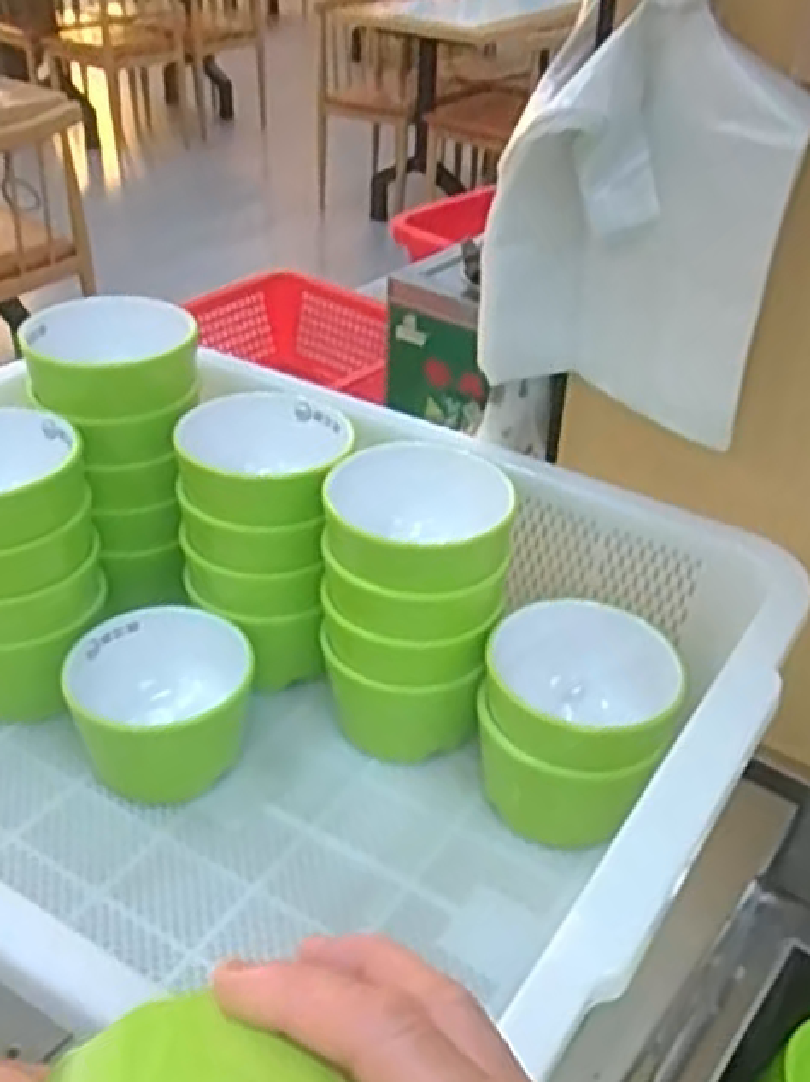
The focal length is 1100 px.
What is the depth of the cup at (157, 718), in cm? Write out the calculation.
Edge pixels: (160, 605), (159, 806)
Real span: about 12.2 cm
Span in the image = sqrt((160 - 159)^2 + (806 - 605)^2) = 201 px
Distance = focal length * real span / span in the image = 1100 * 12.2 / 201 = 66.8 cm
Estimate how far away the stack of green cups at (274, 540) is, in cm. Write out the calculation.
Edge pixels: (302, 397), (259, 690)
Real span: about 19.3 cm
Span in the image = sqrt((302 - 259)^2 + (690 - 397)^2) = 296 px
Distance = focal length * real span / span in the image = 1100 * 19.3 / 296 = 71.7 cm
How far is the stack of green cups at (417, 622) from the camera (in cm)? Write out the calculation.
Edge pixels: (421, 439), (413, 764)
Real span: about 19.6 cm
Span in the image = sqrt((421 - 413)^2 + (764 - 439)^2) = 325 px
Distance = focal length * real span / span in the image = 1100 * 19.6 / 325 = 66.3 cm
